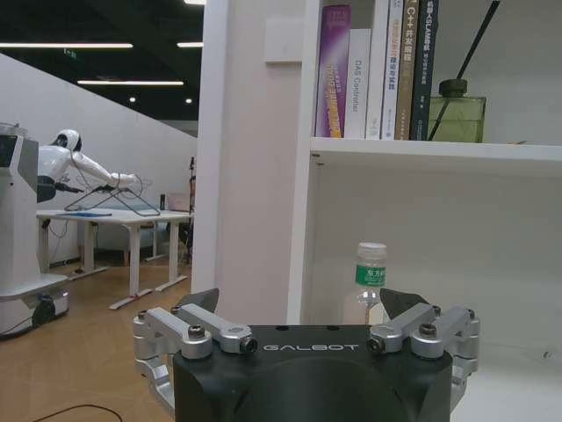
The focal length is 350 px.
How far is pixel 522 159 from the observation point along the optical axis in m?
0.425

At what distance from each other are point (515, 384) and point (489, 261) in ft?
0.732

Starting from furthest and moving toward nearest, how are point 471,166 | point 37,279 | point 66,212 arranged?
1. point 66,212
2. point 37,279
3. point 471,166

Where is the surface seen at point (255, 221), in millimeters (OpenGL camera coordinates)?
(-54, -12, -741)

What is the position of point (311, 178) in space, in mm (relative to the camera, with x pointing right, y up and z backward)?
(44, 55, -515)

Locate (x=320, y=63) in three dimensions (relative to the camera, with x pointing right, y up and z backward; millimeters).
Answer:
(58, 226, -514)

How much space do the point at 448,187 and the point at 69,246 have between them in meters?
4.579

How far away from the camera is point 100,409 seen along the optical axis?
1561 mm

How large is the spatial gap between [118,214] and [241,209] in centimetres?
293.9

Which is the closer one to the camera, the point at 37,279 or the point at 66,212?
the point at 37,279

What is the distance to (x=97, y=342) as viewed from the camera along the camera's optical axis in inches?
87.62

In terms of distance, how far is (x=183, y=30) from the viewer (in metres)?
5.876

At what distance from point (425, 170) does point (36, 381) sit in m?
2.091

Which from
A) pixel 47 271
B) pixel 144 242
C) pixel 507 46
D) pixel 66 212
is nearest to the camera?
pixel 507 46

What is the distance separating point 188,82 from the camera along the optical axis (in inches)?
252.38

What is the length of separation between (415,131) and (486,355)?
0.429 metres

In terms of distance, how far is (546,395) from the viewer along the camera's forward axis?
1.622ft

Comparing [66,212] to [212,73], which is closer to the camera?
[212,73]

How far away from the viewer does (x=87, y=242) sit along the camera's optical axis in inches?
145.38

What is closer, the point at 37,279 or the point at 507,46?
the point at 507,46

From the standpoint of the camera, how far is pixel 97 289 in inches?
130.13

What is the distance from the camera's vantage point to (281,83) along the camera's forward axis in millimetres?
718

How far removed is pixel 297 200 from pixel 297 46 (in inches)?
15.77
